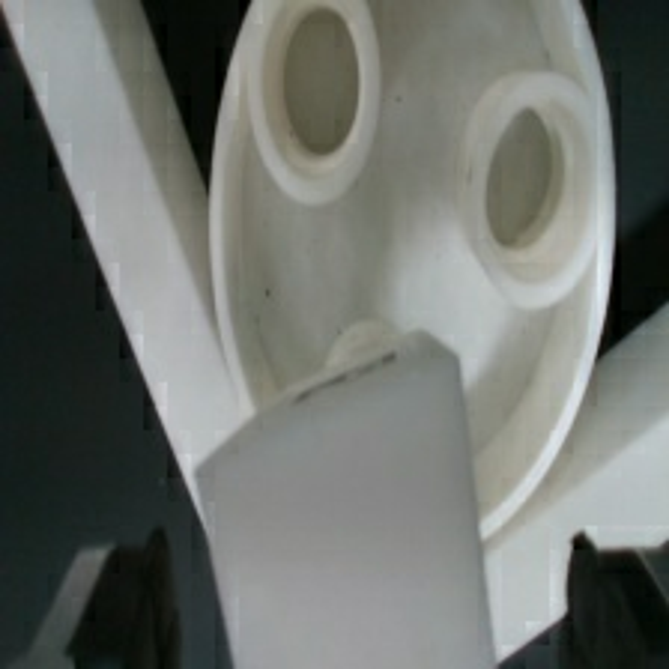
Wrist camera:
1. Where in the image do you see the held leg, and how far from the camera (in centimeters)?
(344, 494), 7 cm
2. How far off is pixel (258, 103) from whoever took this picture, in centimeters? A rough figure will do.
12
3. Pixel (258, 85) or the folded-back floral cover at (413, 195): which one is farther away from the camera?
not in this picture
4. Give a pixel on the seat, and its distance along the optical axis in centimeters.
(404, 225), 14 cm
